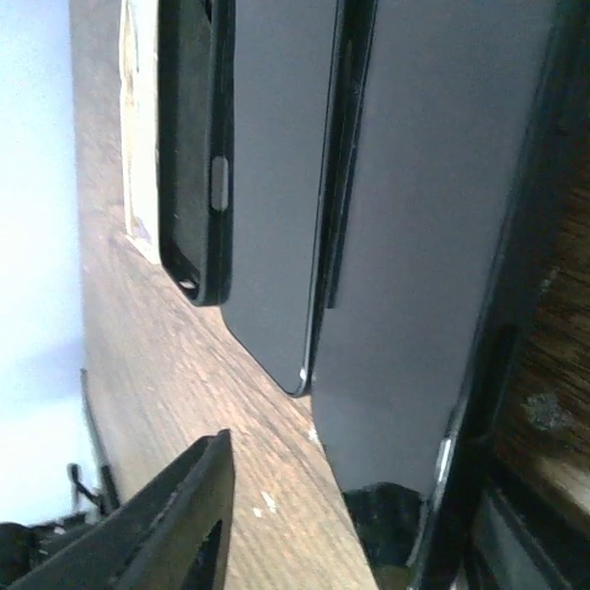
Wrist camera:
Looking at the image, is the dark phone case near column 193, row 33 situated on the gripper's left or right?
Left.
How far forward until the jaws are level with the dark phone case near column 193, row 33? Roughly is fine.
16 cm.
